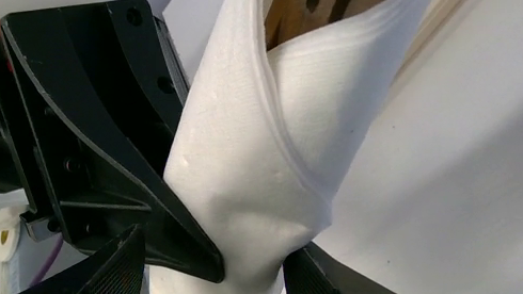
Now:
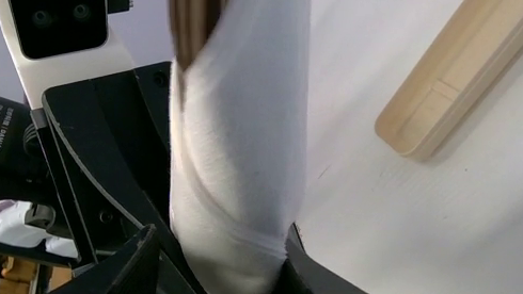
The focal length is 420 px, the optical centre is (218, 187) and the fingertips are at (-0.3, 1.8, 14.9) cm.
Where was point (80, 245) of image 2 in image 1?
[36, 197]
